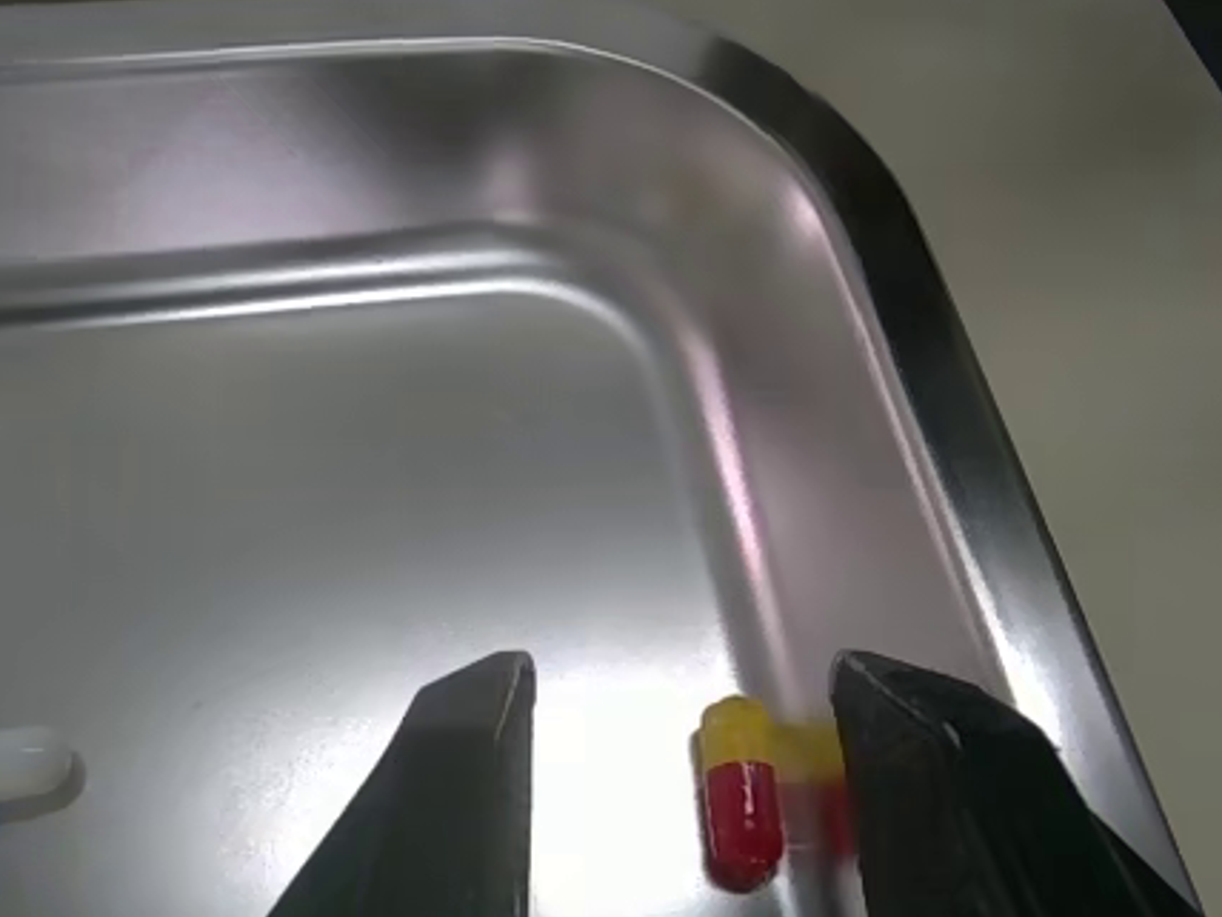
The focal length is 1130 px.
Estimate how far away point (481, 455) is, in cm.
13.7
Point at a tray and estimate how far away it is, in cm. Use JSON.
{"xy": [175, 378], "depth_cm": 13.9}
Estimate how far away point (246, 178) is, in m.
0.14
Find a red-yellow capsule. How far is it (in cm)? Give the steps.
Pixel: (740, 801)
Opposite edges: (731, 698), (748, 888)
Size in the image = sqrt((748 - 731)**2 + (888 - 698)**2) = 191 px
Physical size ~ 2.0 cm
Distance = focal length * physical size / size in the image = 1130 * 2.0 / 191 = 11.8 cm
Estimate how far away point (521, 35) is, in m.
0.14
